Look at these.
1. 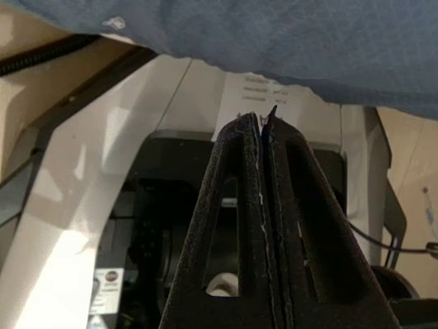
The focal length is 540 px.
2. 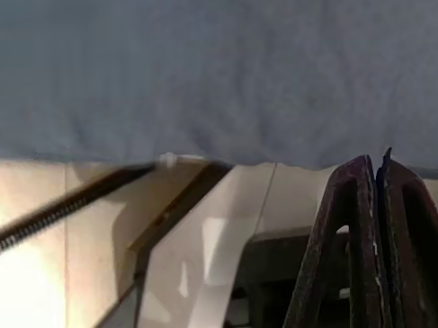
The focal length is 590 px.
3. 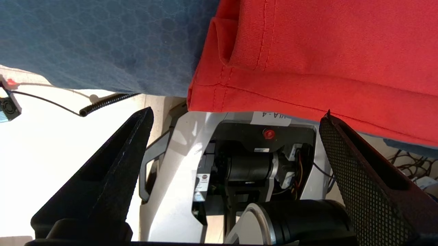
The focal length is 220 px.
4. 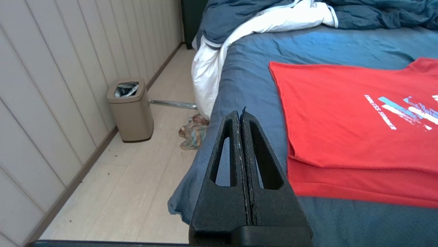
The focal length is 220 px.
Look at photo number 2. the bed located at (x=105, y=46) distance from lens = 22.7 centimetres.
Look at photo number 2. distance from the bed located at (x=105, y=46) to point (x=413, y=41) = 12.3 centimetres.
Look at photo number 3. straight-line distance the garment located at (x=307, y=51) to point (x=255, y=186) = 57.2 centimetres.
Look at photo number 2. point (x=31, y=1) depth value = 21.4 centimetres.
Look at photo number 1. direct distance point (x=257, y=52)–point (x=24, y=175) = 32.3 centimetres.
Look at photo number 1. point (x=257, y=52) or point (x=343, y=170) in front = Point (x=257, y=52).
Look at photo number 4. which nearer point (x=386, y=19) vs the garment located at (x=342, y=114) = The garment located at (x=342, y=114).
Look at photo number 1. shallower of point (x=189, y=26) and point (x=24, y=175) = Point (x=189, y=26).
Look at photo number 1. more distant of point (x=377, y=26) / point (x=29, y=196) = Point (x=29, y=196).
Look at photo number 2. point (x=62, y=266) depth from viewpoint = 79.0 centimetres.
